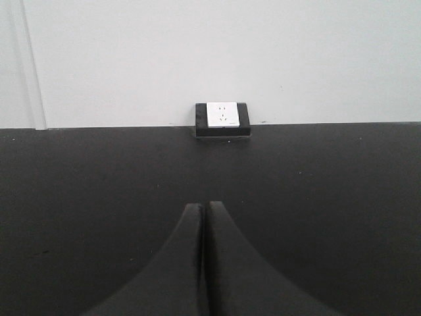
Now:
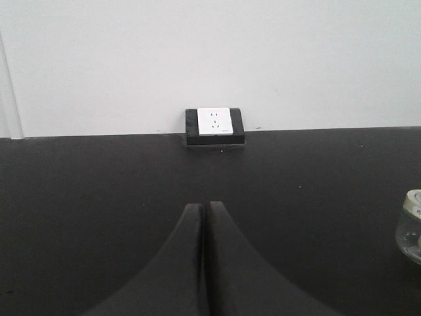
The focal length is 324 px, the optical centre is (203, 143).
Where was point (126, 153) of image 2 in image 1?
[140, 143]
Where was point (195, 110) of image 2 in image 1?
[204, 104]
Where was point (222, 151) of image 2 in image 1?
[229, 142]
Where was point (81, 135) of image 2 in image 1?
[98, 127]
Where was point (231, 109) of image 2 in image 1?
[238, 104]
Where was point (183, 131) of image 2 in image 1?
[193, 124]
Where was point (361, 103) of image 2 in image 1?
[363, 99]
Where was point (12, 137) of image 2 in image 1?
[37, 128]
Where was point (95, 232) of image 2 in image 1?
[114, 209]
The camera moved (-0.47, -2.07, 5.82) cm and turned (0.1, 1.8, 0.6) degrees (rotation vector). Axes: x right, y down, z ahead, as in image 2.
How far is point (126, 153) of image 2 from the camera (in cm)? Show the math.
Same point in image 1: (140, 143)
Lens distortion: small
With the camera's turn undone = (140, 143) rotated by (-0.1, -1.8, -0.6) degrees = (129, 144)
Shift in y = 144 - 153 = -9 px, too small to triangulate
Depth by eye ≈ 76.1 cm
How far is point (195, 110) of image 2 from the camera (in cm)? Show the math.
Same point in image 1: (204, 104)
Lens distortion: small
With the camera's turn undone = (204, 104) rotated by (-0.1, -1.8, -0.6) degrees = (193, 105)
Shift in y = 105 - 110 = -5 px, too small to triangulate
Depth by eye ≈ 84.6 cm
